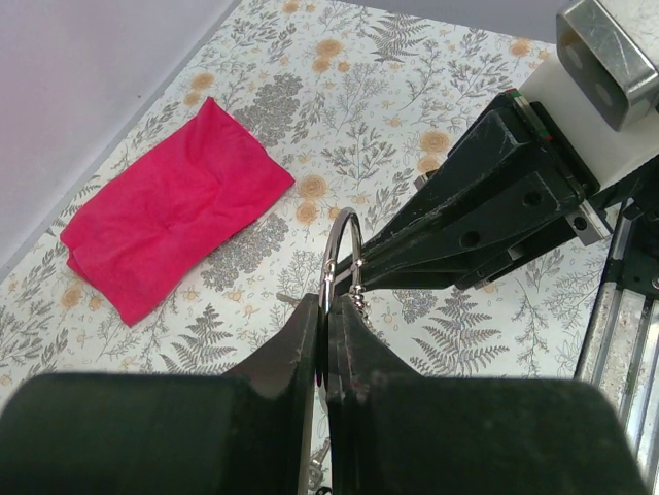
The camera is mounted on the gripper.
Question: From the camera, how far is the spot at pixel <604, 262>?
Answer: 456 mm

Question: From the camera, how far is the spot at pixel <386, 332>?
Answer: 454 mm

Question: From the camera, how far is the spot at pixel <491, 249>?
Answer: 207 mm

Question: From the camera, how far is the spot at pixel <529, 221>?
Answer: 171 mm

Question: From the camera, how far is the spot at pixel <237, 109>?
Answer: 635 mm

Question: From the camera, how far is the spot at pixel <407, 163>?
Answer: 548 mm

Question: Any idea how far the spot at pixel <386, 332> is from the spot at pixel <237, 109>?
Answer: 423 mm

